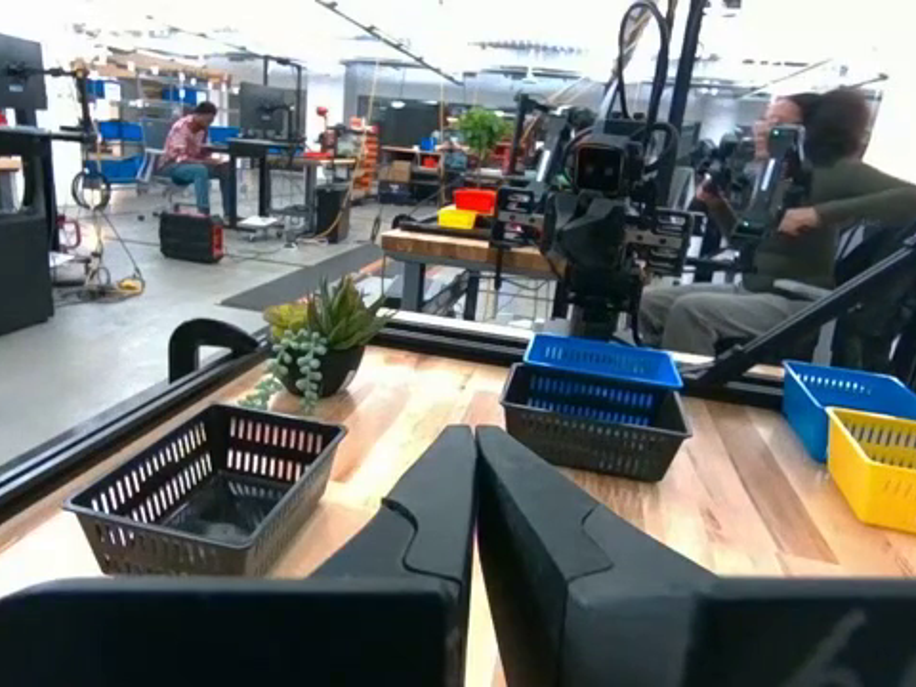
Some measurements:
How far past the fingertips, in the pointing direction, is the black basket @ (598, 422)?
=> 34.7 cm
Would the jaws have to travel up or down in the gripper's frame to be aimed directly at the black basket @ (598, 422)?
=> down
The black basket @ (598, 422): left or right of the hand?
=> right
